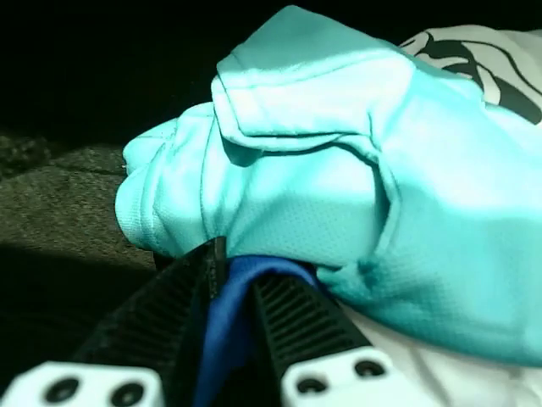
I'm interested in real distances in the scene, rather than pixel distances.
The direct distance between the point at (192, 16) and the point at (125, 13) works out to 4 cm.
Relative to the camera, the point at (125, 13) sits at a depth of 25 cm.
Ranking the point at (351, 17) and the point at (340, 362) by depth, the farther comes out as the point at (351, 17).
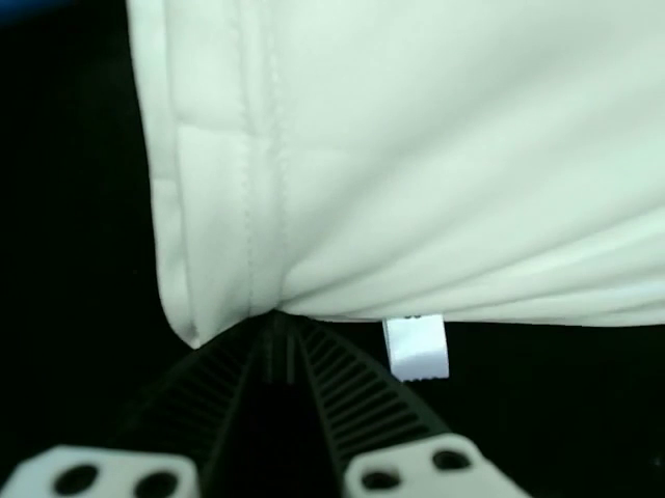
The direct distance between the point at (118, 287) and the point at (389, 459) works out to 8 cm.
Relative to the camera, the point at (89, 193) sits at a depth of 11 cm.
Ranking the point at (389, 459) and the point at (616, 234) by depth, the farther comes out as the point at (616, 234).
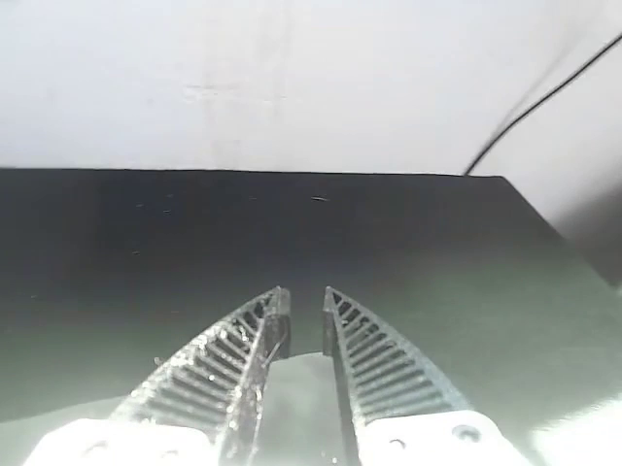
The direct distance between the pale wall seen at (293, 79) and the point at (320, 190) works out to 8 cm.
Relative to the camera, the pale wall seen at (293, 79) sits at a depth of 23 cm.
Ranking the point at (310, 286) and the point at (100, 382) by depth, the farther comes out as the point at (310, 286).
